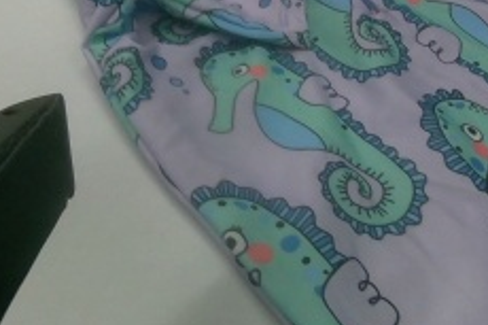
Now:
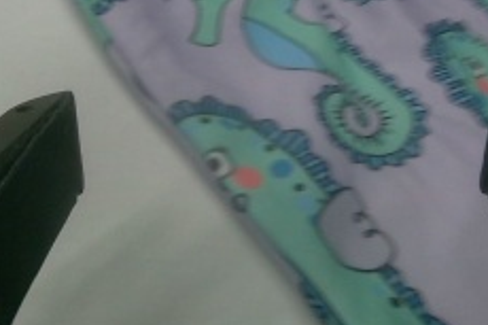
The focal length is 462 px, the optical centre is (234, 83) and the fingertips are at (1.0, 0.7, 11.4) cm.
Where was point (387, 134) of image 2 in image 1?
[389, 204]
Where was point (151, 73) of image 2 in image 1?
[174, 162]
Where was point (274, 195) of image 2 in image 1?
[285, 268]
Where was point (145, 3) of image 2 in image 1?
[168, 98]
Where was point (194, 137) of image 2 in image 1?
[212, 218]
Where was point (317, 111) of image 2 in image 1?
[322, 187]
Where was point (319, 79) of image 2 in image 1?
[324, 157]
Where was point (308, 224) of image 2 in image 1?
[316, 294]
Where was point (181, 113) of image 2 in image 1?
[201, 198]
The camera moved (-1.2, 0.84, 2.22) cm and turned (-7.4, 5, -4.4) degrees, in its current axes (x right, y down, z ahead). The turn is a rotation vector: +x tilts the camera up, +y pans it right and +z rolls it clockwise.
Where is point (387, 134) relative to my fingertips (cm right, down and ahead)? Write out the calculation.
Same point in image 1: (389, 204)
Lens distortion: small
Without the rotation = (389, 204) rotated by (7.4, -5, 4.4) degrees = (335, 149)
Disparity in x = 335 − 387 = -52 px
Pixels from centre = 335 − 234 = 101 px
Depth = (focal length × move right − pixels from centre × move ahead) ÷ disparity = (462 × (-1.2) − 101 × 2.22) ÷ (-52) = (-554.4 − 224.22) ÷ (-52) = -778.62 ÷ (-52) = 15.0 cm
Right of the camera = (x − centre x) × depth ÷ focal length = (387 − 234) × 15.0 ÷ 462 = 5.0 cm
Down from the camera = (y − centre y) × depth ÷ focal length = (134 − 83) × 15.0 ÷ 462 = 1.7 cm
From the fingertips = (right, down, depth) − fingertips = (5.0, 1.7, 15.0) − (1.0, 0.7, 11.4) = (4.0, 1.0, 3.6) cm
Is that point where the fingertips would close? no
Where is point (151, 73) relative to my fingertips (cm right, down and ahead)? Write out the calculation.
Same point in image 1: (174, 162)
Lens distortion: small
Without the rotation = (174, 162) rotated by (7.4, -5, 4.4) degrees = (130, 96)
Disparity in y = 96 − 73 = 23 px
Pixels from centre = 96 − 83 = 13 px
Depth = (focal length × move down − pixels from centre × move ahead) ÷ disparity = (462 × 0.84 − 13 × 2.22) ÷ 23 = (388.08 − 28.86) ÷ 23 = 359.22 ÷ 23 = 15.6 cm
Right of the camera = (x − centre x) × depth ÷ focal length = (151 − 234) × 15.6 ÷ 462 = -2.8 cm
Down from the camera = (y − centre y) × depth ÷ focal length = (73 − 83) × 15.6 ÷ 462 = -0.3 cm
From the fingertips = (right, down, depth) − fingertips = (-2.8, -0.3, 15.6) − (1.0, 0.7, 11.4) = (-3.8, -1.0, 4.2) cm
Is that point where the fingertips would close? no
